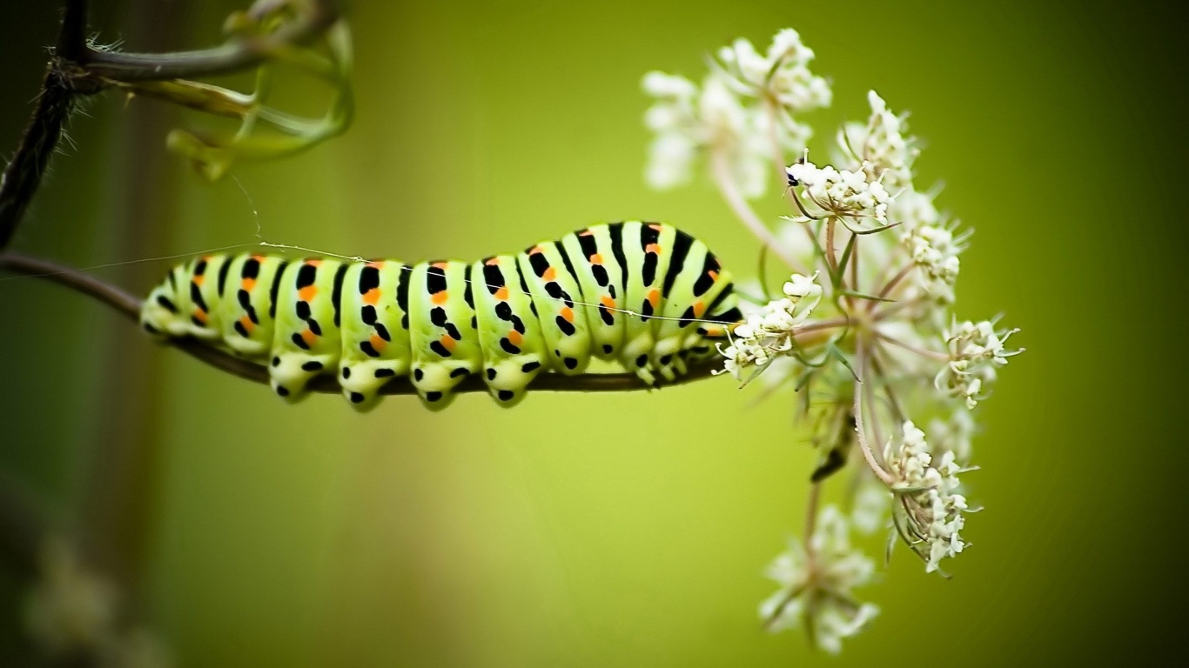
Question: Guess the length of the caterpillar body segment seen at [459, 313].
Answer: Approx. 4.0 centimeters.

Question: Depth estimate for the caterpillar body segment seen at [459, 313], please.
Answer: Approx. 7.0 centimeters.

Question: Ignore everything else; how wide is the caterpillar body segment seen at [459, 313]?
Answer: Approx. 0.9 centimeters.

